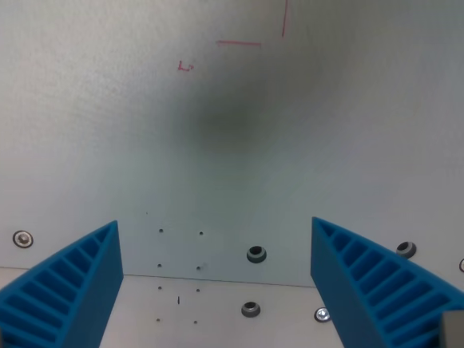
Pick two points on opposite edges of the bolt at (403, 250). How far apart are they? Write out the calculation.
Real size ≈ 1.4 cm
Edges: (396, 250), (416, 250)
Size in the image = 416 - 396 = 20 px
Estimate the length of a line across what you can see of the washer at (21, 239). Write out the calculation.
Real size ≈ 1.4 cm
Edges: (13, 239), (33, 239)
Size in the image = 33 - 13 = 20 px
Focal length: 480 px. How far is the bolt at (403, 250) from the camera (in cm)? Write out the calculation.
Distance from the camera = focal length * real size / size in the image = 480 * 1.4 / 20 = 33.6 cm
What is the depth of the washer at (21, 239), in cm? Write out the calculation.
Distance from the camera = focal length * real size / size in the image = 480 * 1.4 / 20 = 33.6 cm
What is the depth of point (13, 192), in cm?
32.6
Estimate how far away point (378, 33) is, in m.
0.29
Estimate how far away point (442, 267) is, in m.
0.36
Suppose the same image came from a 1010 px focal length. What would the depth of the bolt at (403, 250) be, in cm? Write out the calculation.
Distance from the camera = focal length * real size / size in the image = 1010 * 1.4 / 20 = 70.7 cm
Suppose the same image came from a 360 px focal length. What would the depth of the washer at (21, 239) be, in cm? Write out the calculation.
Distance from the camera = focal length * real size / size in the image = 360 * 1.4 / 20 = 25.2 cm
